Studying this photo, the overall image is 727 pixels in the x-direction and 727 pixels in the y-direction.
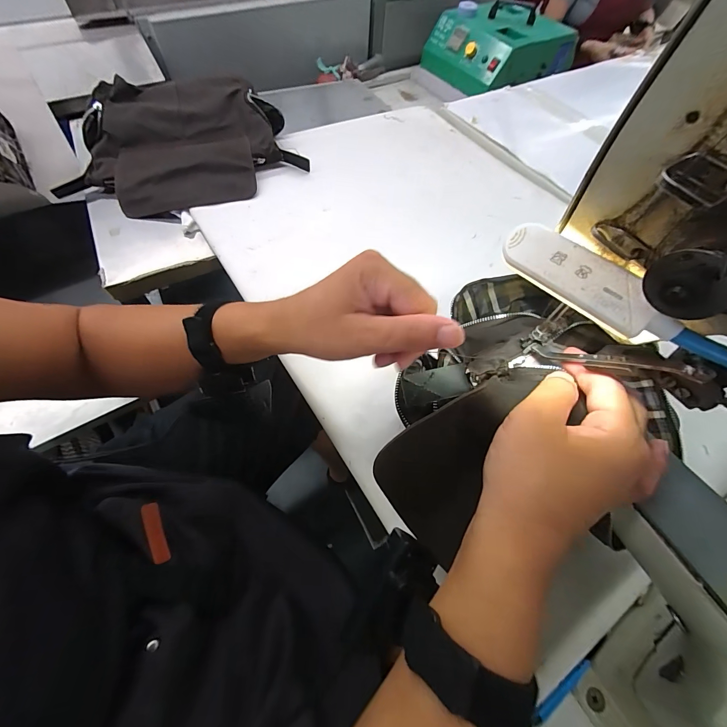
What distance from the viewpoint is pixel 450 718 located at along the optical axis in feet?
0.496

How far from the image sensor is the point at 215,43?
2.824 ft

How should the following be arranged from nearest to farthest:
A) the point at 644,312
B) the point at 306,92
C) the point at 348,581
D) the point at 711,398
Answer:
1. the point at 644,312
2. the point at 711,398
3. the point at 348,581
4. the point at 306,92

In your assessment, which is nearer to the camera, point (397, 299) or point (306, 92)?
point (397, 299)

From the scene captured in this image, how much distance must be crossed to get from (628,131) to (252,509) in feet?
1.742

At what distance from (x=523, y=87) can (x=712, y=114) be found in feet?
3.277

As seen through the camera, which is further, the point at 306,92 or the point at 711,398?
the point at 306,92

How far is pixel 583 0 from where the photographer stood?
1299mm

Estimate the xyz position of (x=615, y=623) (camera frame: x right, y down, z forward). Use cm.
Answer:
(22.4, 23.2, 30.6)

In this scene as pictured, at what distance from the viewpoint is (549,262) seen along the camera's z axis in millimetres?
167

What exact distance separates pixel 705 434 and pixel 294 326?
1.552ft

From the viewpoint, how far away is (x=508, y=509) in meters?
0.178

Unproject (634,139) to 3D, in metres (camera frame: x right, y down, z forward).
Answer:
(0.105, -0.087, 0.129)

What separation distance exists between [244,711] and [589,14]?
2289mm

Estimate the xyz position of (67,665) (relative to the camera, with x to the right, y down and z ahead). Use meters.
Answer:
(-0.210, 0.213, 0.232)

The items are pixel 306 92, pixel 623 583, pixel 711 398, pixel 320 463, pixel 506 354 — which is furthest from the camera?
pixel 320 463

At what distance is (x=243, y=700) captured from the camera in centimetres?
38.7

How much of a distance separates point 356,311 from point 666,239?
5.99 inches

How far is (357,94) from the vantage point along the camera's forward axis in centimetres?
80.9

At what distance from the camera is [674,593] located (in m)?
0.226

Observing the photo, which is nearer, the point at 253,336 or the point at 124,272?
the point at 253,336

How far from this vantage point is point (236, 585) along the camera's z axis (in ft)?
1.473

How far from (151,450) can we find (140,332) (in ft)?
0.754
